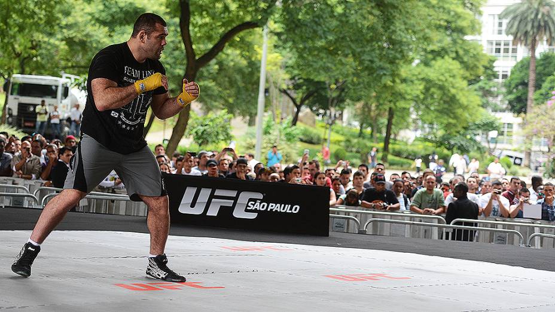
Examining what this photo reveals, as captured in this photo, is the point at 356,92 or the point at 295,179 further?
the point at 356,92

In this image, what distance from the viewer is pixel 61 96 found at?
41.8 m

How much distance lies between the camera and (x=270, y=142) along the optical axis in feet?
172

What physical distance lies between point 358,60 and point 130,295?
898 inches

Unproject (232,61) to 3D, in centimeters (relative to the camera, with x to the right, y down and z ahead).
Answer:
(-276, -576, 5525)

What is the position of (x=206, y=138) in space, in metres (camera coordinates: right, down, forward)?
(-4.24, -1.01, 53.56)

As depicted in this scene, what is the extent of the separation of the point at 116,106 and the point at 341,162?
20.5m

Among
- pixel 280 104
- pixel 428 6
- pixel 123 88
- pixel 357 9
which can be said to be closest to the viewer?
pixel 123 88

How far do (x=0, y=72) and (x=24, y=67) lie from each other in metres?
6.55

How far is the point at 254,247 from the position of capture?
10742mm

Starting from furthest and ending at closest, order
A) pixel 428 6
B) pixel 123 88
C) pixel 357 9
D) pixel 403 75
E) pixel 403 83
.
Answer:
pixel 403 83
pixel 403 75
pixel 428 6
pixel 357 9
pixel 123 88

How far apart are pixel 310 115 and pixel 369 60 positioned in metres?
51.9

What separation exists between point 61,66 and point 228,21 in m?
19.4

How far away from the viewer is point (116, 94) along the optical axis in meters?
6.43

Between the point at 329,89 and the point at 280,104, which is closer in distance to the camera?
the point at 329,89

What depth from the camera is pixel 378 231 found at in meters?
14.5

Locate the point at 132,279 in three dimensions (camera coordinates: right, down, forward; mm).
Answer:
(-1106, 942, 6895)

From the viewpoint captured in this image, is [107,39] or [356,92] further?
[107,39]

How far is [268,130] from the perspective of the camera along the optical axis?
5497 cm

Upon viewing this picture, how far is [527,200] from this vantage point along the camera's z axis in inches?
645

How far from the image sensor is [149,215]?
6.91 metres

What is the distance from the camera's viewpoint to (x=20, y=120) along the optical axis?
41969 millimetres

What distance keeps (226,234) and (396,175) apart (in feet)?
23.7
